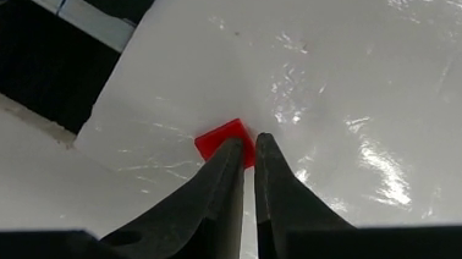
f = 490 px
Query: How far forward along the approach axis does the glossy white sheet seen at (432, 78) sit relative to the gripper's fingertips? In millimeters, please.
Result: 21 millimeters
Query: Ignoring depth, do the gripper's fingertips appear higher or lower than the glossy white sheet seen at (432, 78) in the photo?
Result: lower
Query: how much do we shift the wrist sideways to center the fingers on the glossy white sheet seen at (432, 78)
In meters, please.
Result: 0.059 meters right
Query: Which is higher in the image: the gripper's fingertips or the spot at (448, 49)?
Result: the spot at (448, 49)
